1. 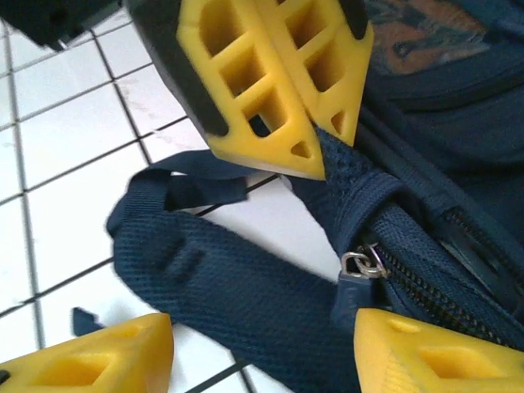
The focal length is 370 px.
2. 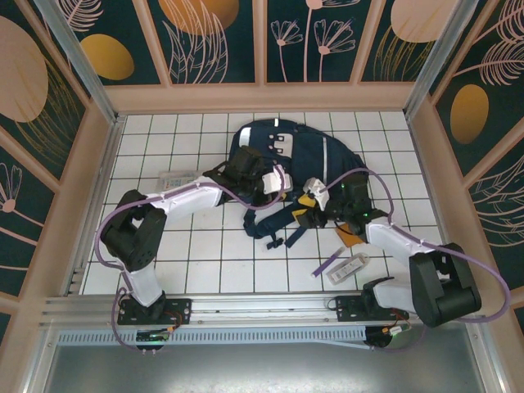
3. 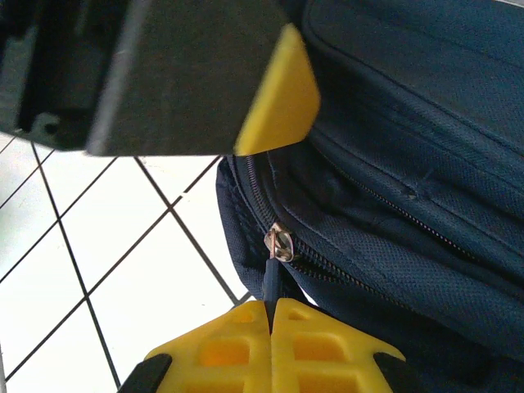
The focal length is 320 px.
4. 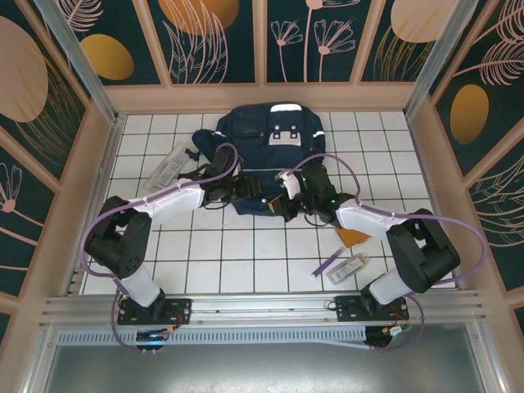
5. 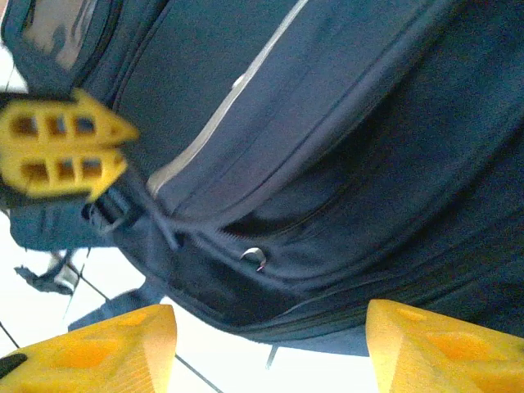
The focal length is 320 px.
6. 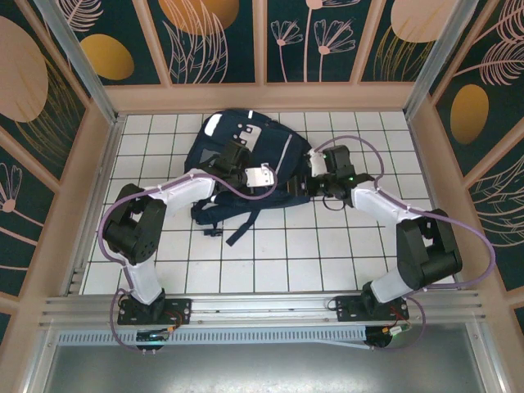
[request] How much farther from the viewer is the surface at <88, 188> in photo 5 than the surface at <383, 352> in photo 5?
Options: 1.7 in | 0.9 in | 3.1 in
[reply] 3.1 in
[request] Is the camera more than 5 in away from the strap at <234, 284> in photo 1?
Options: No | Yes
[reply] Yes
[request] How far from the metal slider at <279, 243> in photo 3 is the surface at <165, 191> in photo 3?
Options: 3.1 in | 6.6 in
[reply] 6.6 in
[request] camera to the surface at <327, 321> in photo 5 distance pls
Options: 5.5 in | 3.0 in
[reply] 5.5 in
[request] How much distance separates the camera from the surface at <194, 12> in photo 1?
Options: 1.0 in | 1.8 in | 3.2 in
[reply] 3.2 in
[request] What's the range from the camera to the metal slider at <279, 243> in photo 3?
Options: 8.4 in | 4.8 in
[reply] 4.8 in
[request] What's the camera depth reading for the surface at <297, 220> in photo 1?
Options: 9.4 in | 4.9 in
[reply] 9.4 in
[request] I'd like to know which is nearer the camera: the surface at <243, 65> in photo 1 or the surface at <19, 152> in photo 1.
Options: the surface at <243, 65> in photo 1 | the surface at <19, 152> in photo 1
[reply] the surface at <243, 65> in photo 1
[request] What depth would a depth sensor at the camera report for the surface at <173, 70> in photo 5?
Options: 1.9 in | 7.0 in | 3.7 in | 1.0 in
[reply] 7.0 in
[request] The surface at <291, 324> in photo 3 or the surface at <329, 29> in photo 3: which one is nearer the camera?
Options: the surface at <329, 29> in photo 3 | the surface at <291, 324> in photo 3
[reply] the surface at <291, 324> in photo 3
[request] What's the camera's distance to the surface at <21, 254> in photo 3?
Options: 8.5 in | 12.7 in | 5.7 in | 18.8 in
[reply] 12.7 in
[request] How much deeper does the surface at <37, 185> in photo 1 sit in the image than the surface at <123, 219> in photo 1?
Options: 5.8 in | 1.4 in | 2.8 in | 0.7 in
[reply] 2.8 in
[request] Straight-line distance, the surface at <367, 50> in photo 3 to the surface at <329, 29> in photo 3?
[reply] 0.9 in
